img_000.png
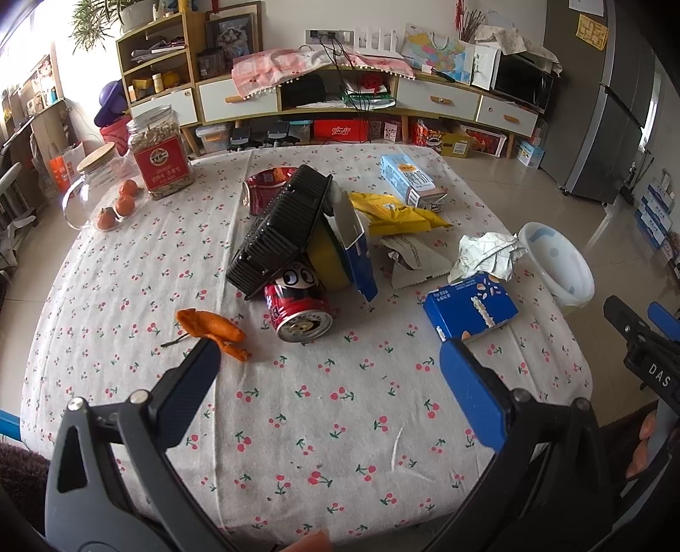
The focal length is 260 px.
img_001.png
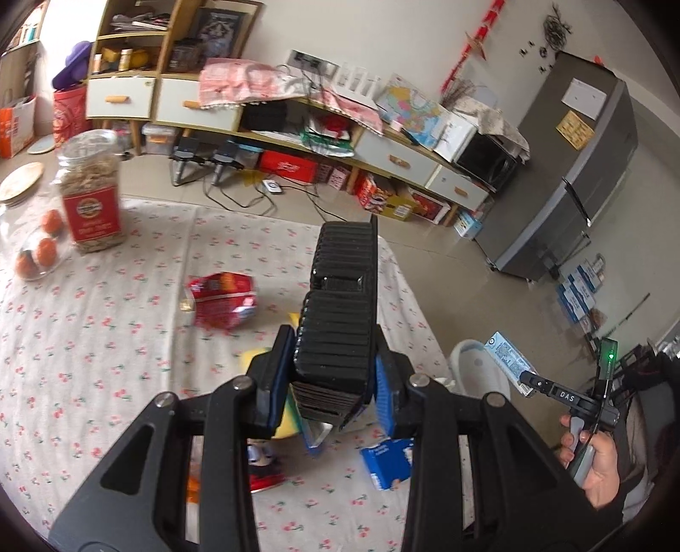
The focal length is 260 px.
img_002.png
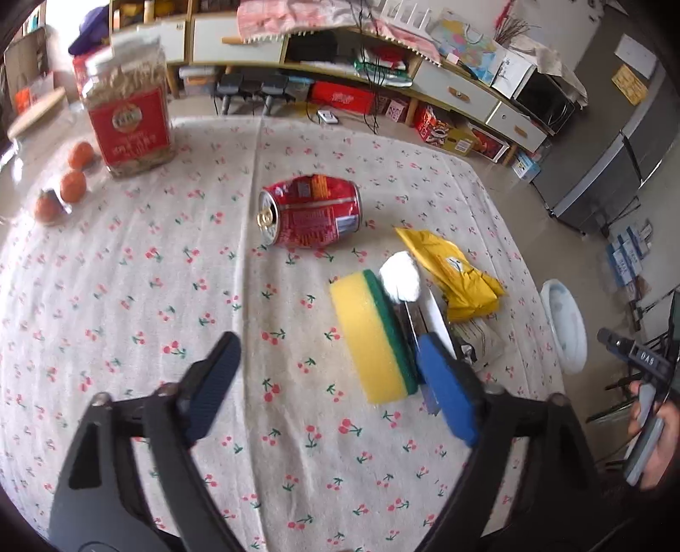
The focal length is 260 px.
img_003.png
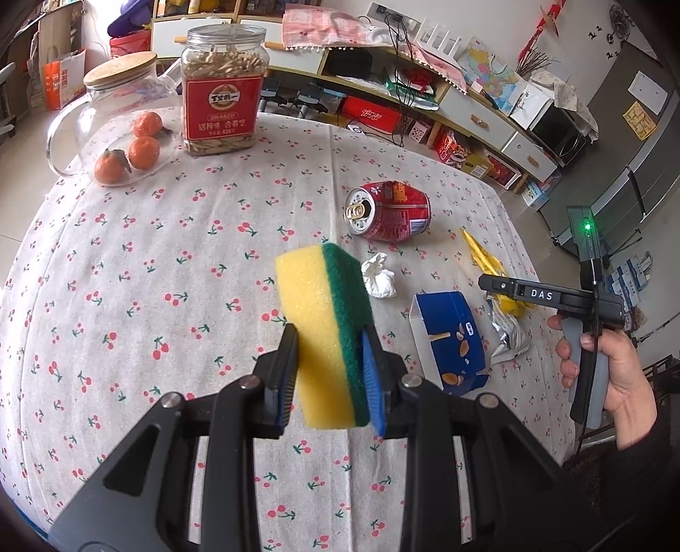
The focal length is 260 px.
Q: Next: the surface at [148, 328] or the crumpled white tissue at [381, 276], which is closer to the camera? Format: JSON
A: {"answer": "surface at [148, 328]"}
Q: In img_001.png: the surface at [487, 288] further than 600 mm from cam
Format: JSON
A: {"answer": true}
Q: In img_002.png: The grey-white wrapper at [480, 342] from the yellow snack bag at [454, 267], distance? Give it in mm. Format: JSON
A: {"answer_mm": 78}
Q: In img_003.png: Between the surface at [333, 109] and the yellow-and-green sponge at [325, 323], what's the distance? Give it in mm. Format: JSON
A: {"answer_mm": 1185}
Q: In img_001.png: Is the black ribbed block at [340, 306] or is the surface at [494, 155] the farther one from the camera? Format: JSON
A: {"answer": "surface at [494, 155]"}
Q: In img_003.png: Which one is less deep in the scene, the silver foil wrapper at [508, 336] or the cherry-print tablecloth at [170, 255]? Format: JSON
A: {"answer": "cherry-print tablecloth"}
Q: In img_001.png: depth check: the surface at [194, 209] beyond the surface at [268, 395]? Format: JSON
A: {"answer": true}
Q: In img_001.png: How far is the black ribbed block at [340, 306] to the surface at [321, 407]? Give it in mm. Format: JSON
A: {"answer_mm": 51}
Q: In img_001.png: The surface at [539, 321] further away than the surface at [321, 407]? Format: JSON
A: {"answer": true}
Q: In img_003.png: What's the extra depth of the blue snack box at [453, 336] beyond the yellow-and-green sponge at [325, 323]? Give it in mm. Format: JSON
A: {"answer_mm": 111}
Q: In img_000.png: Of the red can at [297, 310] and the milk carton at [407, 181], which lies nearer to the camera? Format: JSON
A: {"answer": "red can"}
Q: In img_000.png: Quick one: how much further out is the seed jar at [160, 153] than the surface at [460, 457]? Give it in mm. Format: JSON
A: {"answer_mm": 171}
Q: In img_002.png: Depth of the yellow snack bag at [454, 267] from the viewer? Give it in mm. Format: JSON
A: {"answer_mm": 239}
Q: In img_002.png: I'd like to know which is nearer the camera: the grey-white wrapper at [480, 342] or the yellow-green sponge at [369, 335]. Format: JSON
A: {"answer": "yellow-green sponge"}
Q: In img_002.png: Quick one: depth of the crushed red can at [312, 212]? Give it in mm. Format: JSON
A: {"answer_mm": 220}
